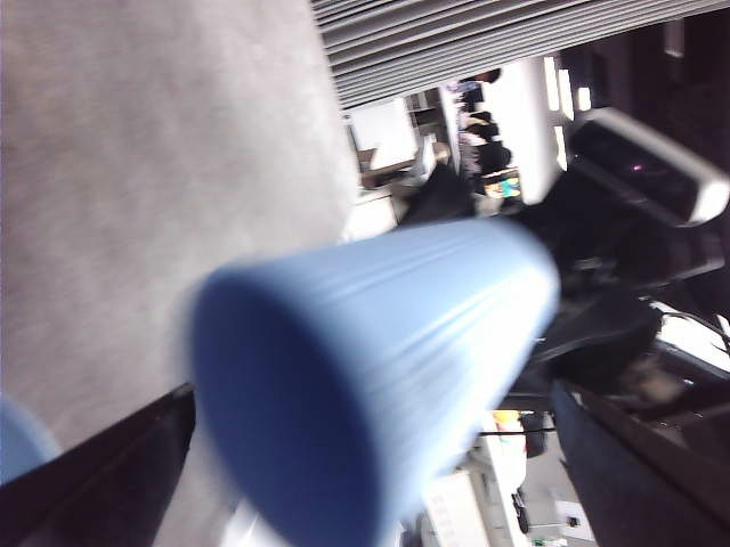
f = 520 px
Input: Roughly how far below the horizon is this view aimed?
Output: 15°
